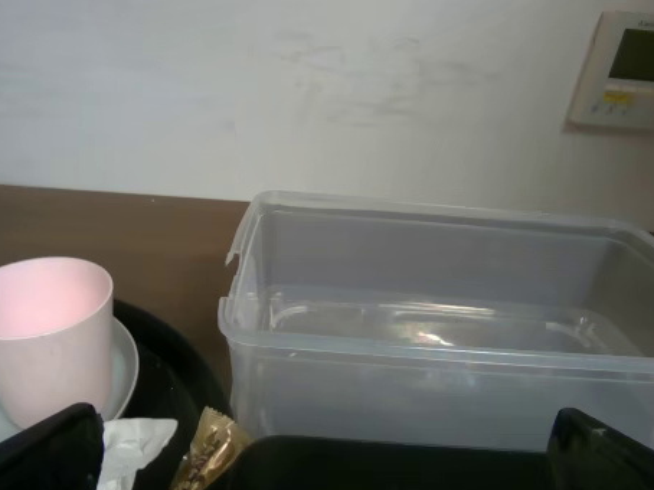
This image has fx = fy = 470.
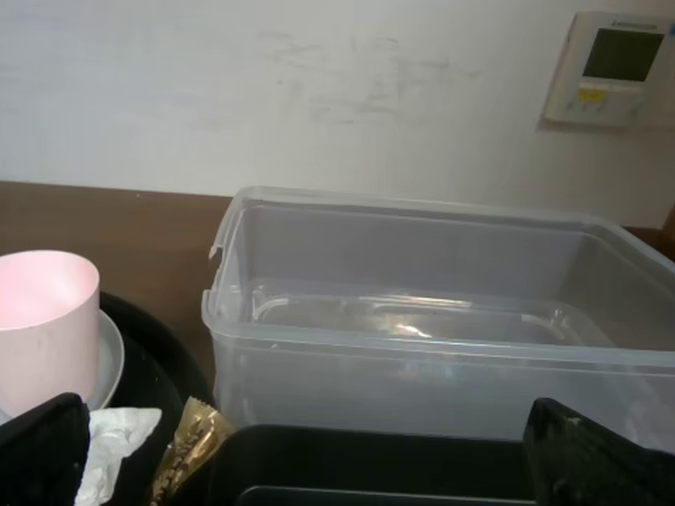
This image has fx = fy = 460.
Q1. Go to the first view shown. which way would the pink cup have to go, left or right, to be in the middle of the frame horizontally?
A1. right

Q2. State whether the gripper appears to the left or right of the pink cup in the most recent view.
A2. right

